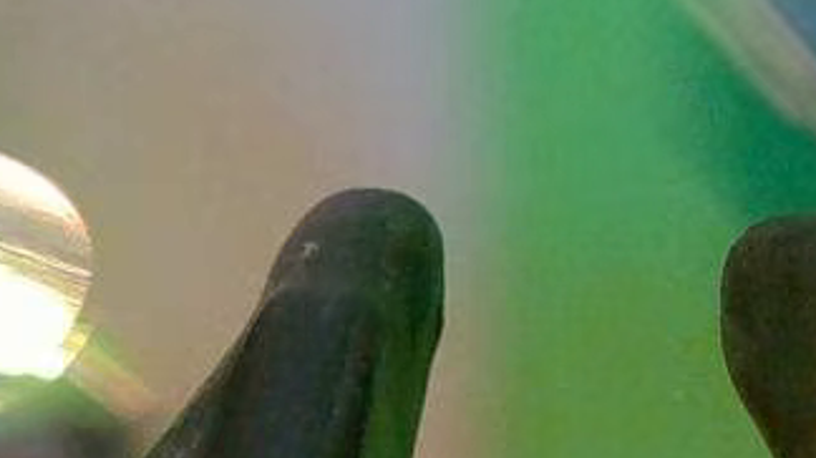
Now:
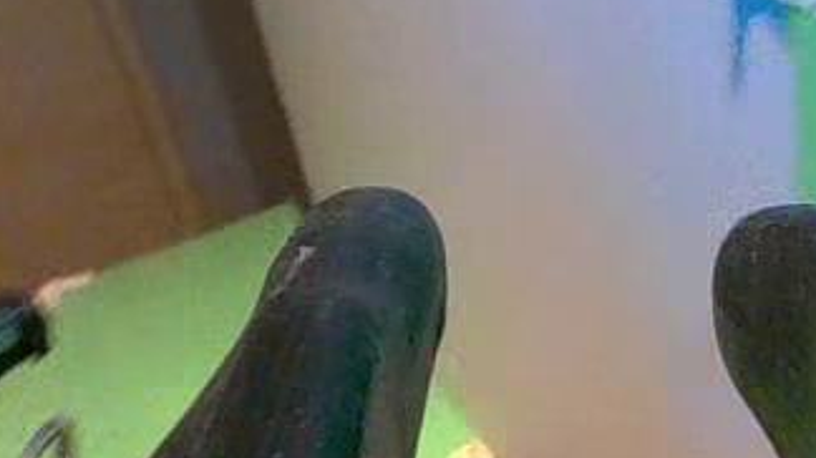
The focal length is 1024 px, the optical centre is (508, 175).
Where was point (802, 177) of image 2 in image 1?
out of view
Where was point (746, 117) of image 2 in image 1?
out of view
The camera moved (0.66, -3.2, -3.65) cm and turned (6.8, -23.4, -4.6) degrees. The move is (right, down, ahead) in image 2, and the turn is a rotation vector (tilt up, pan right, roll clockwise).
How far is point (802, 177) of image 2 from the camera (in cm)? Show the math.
Match in image 1: out of view, so can't triangulate
Estimated depth ≈ 23.7 cm
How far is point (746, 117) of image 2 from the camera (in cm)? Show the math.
Match in image 1: out of view, so can't triangulate
Estimated depth ≈ 25.7 cm
